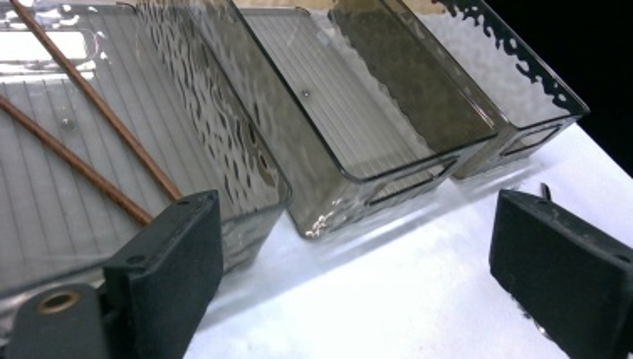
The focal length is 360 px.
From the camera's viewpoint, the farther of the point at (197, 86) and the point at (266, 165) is the point at (197, 86).
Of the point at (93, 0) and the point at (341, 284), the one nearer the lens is the point at (341, 284).
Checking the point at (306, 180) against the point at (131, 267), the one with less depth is the point at (131, 267).
